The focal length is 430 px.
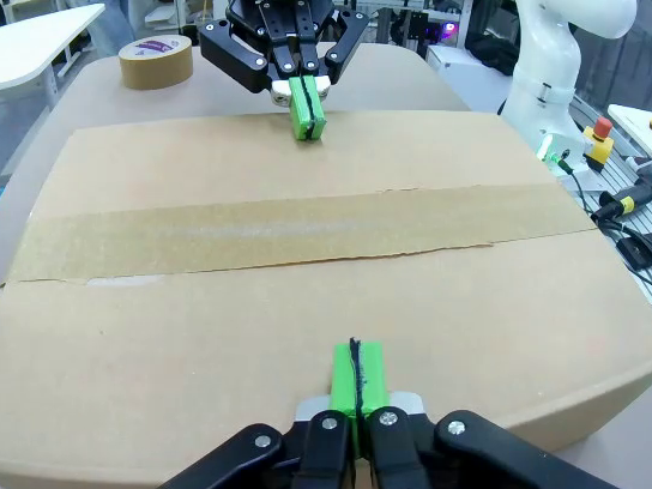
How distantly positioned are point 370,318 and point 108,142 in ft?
0.719

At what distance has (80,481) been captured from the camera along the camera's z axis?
4.81 inches

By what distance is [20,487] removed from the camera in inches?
5.03

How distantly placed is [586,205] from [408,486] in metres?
0.772

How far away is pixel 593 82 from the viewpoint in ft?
9.667

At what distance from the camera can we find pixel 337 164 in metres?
0.264

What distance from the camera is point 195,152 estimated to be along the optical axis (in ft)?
0.870

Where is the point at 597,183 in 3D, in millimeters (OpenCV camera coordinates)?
(526, -117, 721)

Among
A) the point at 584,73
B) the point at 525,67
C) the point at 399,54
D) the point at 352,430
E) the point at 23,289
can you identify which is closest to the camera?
the point at 352,430

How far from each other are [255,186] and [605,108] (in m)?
3.714

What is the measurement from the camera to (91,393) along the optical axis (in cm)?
14.5

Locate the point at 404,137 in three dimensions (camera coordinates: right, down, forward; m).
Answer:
(0.056, -0.076, 0.297)

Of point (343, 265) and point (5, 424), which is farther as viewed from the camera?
point (343, 265)

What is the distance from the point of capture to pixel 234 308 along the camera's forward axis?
0.181 meters

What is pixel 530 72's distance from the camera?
62.4cm

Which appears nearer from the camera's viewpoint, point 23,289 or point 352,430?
point 352,430

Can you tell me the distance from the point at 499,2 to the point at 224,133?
7.942 feet

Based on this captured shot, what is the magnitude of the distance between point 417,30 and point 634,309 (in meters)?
2.077

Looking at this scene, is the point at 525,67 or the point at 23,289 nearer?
the point at 23,289

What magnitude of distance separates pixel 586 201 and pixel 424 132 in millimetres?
561

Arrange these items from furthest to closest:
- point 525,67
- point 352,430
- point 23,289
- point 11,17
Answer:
point 11,17 → point 525,67 → point 23,289 → point 352,430

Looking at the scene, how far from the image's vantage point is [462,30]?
2.063 metres

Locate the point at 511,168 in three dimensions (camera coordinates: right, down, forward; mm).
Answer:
(129, -53, 280)
